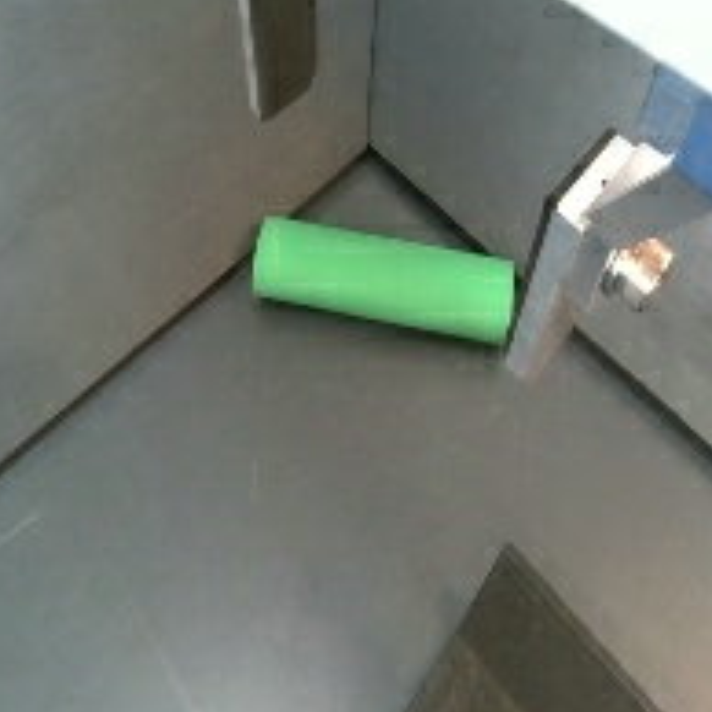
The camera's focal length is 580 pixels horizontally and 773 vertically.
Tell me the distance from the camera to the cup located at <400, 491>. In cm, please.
no cup in view

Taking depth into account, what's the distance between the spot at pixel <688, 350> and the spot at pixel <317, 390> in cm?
20 cm

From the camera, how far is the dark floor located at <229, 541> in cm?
29 cm

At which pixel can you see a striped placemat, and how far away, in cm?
no striped placemat visible

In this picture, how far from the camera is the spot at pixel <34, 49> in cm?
29 cm

